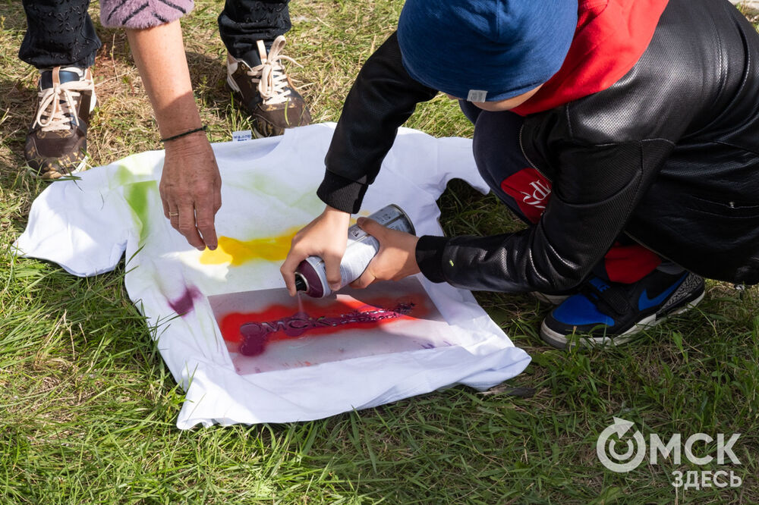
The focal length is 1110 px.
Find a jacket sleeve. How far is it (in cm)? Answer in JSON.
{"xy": [559, 228], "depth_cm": 130.6}
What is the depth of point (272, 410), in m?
1.322
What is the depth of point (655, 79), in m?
1.236
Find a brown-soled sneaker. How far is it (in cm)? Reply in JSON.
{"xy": [61, 123], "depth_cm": 163.9}
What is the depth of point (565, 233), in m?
1.305
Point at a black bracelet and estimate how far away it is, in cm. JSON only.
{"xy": [185, 133], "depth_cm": 135.2}
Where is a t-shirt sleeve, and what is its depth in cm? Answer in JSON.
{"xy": [76, 227], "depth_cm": 150.1}
